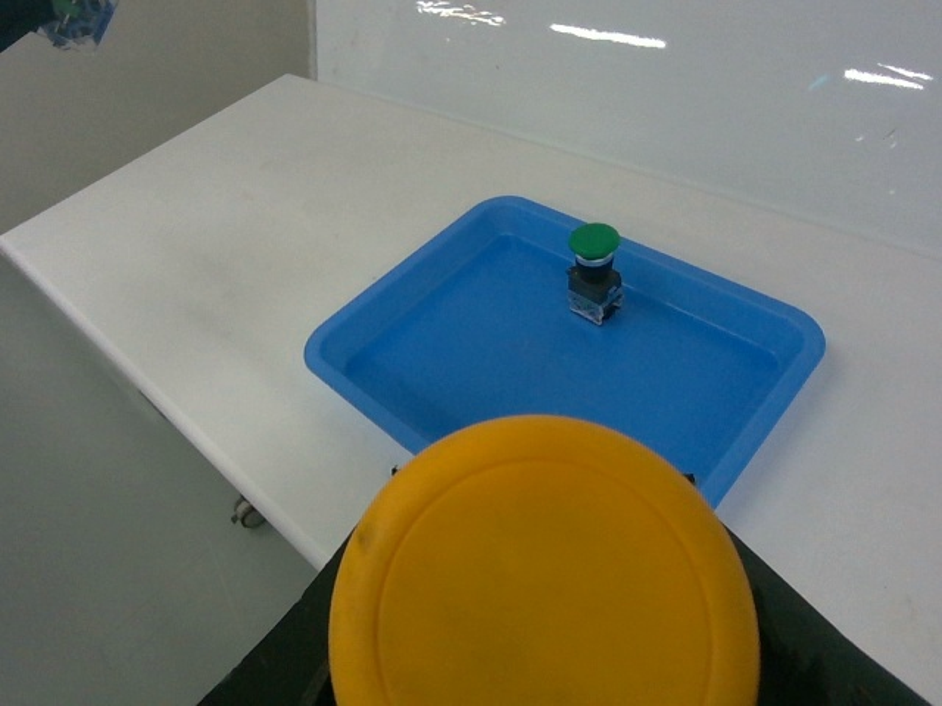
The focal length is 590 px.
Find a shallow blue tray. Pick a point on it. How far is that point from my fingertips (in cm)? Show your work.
Where the fingertips would meet: pixel (529, 500), depth ~ 10.1 cm
Shallow blue tray: pixel (465, 337), depth ~ 49.2 cm
Forward = object depth - fingertip depth = 49.2 - 10.1 = 39.1 cm
Right of the fingertips ~ -1.8 cm
Down from the fingertips ~ -4.7 cm
Straight-line distance = sqrt(forward**2 + right**2 + down**2) = sqrt(39.1**2 + (-1.8)**2 + (-4.7)**2) = 39.4 cm
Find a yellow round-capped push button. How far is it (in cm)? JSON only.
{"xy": [537, 562], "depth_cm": 6.3}
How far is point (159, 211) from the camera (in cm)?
72.7
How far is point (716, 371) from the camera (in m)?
0.427
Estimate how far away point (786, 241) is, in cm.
50.8
